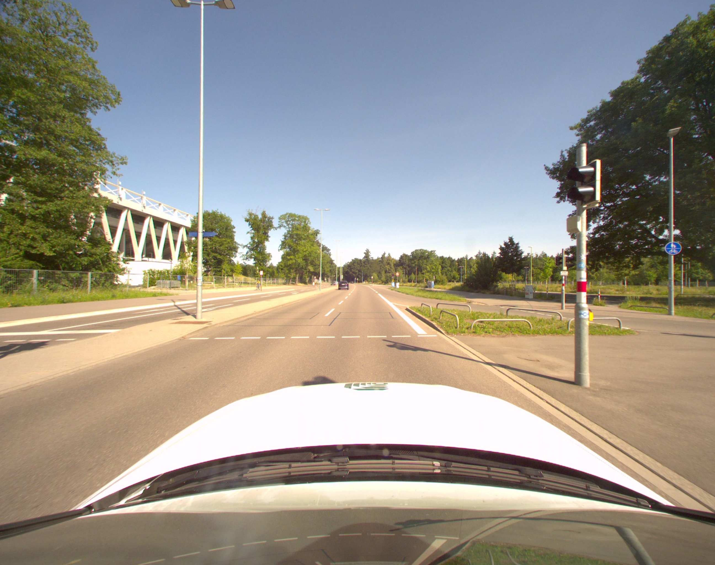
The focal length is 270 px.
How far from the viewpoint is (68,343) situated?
673 centimetres

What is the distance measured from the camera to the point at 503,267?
30960 mm

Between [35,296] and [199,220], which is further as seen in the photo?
[35,296]

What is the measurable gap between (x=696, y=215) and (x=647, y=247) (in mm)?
12981

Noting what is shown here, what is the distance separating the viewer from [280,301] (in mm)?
18964

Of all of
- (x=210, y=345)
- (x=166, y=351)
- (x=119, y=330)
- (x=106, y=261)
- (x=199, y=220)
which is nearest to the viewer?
(x=166, y=351)

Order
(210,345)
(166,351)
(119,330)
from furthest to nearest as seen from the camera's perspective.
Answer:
(119,330)
(210,345)
(166,351)

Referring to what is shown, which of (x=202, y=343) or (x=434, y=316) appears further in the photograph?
(x=434, y=316)

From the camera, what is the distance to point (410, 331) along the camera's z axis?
812 centimetres

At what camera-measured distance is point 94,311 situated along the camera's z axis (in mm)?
13640

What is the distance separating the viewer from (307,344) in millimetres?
6428

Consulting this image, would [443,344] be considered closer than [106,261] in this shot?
Yes

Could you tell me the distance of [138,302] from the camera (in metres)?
18.7

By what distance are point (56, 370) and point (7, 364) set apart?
4.24 ft

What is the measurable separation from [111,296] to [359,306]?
1920 cm

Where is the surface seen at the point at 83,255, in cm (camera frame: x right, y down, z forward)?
(-2450, -224, 2346)

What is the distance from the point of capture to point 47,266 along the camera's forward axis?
21.0 metres

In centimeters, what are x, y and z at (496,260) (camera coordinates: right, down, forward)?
(1589, -233, 3166)

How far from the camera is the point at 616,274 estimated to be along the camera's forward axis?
35932mm

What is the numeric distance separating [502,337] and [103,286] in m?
32.5

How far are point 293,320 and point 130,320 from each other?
7.16 metres

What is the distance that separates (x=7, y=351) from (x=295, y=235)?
73.1 metres

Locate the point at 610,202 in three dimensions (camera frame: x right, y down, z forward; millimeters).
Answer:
(23141, -7202, 25009)
